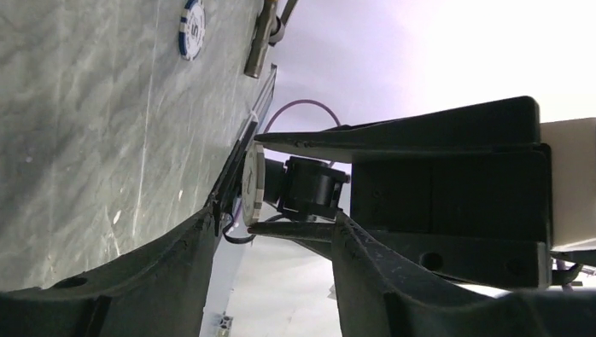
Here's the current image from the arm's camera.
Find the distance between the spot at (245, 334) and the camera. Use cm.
168.3 cm.
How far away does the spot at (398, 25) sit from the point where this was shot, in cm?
64.9 cm.
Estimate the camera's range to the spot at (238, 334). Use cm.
170.4 cm.
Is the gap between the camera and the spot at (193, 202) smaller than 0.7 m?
Yes.
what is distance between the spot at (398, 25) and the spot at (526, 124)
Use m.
0.547 m.
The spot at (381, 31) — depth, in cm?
66.0 cm.
